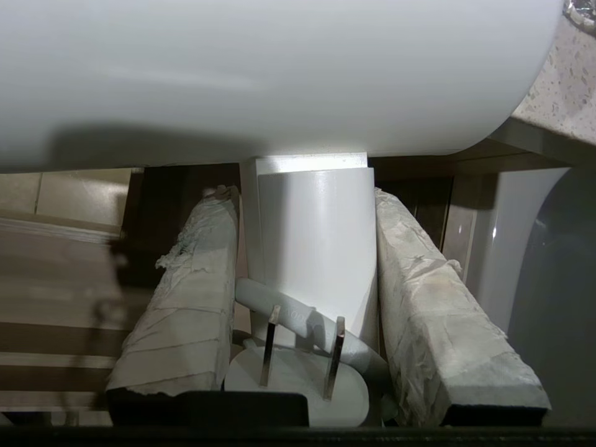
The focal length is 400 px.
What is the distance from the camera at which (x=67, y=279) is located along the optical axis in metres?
0.62

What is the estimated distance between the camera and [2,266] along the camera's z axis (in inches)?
22.92

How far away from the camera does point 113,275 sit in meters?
0.65

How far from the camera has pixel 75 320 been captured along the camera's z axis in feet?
2.06

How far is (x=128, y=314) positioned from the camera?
25.91 inches

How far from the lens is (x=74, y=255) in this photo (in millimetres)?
621

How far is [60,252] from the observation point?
0.61 meters

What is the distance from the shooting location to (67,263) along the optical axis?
2.028ft
